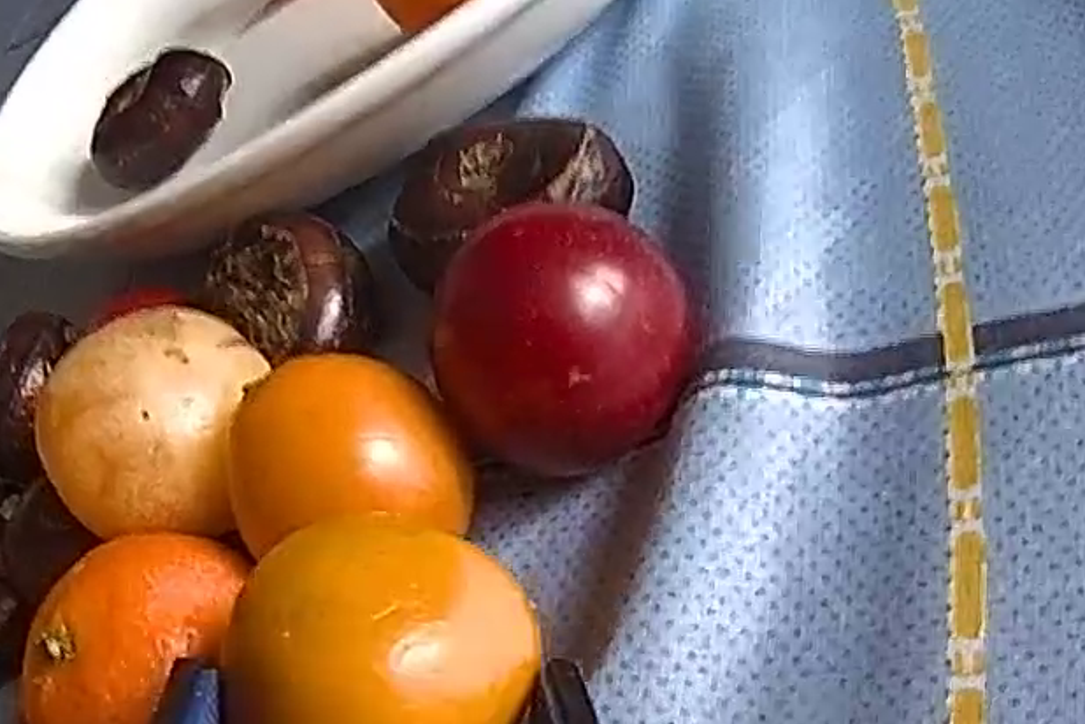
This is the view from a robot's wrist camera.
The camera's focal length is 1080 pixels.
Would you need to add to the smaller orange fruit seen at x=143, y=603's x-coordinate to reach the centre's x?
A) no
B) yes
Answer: B
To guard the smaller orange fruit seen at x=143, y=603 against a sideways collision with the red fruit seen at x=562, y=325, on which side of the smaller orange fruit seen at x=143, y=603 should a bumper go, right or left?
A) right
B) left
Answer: A
